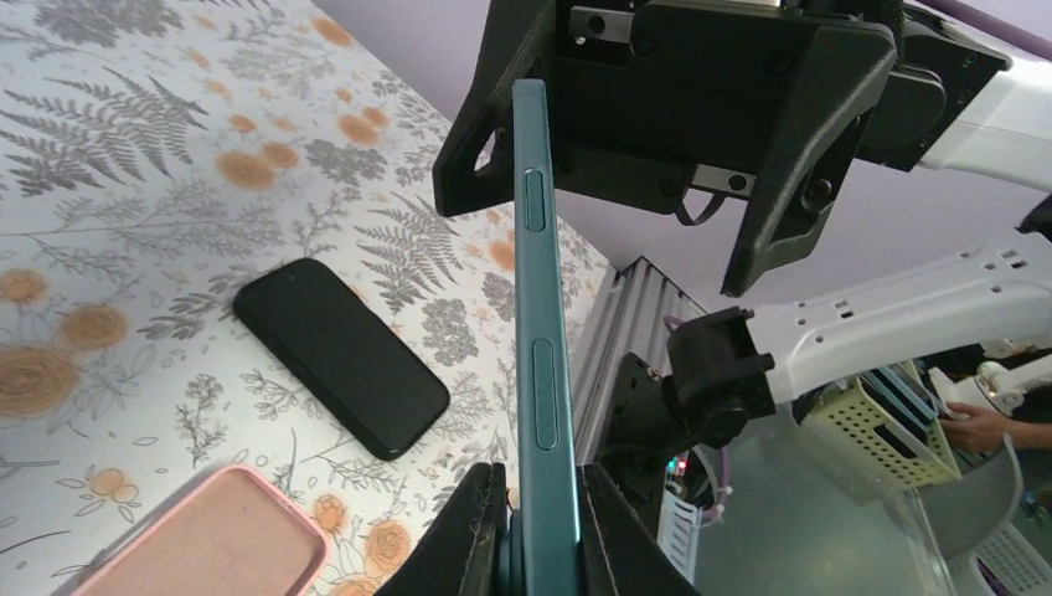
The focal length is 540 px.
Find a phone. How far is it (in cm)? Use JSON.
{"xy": [341, 358], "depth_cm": 35.7}
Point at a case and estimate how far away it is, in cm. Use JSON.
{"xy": [205, 540], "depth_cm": 26.3}
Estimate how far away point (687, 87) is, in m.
0.165
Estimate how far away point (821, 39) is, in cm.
13.7
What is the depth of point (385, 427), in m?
0.347
